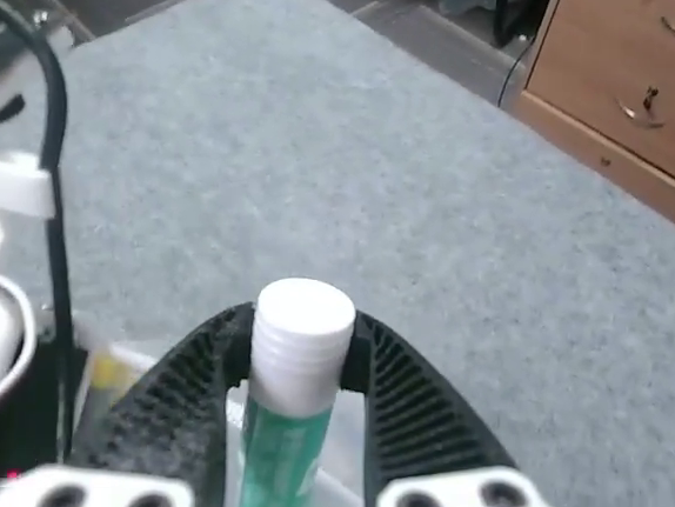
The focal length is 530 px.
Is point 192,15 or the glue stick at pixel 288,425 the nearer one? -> the glue stick at pixel 288,425
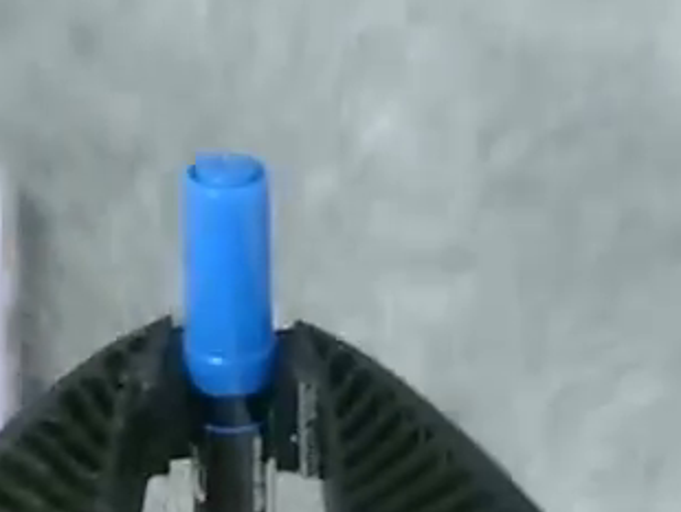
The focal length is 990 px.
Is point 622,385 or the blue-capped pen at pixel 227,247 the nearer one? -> the blue-capped pen at pixel 227,247
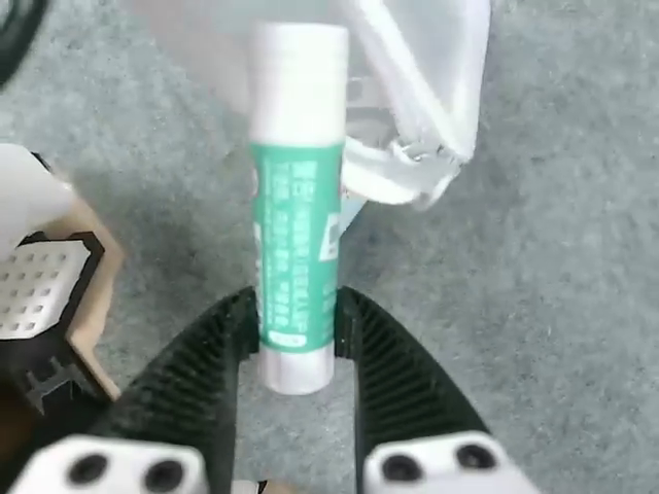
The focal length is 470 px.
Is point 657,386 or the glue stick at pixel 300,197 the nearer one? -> the glue stick at pixel 300,197
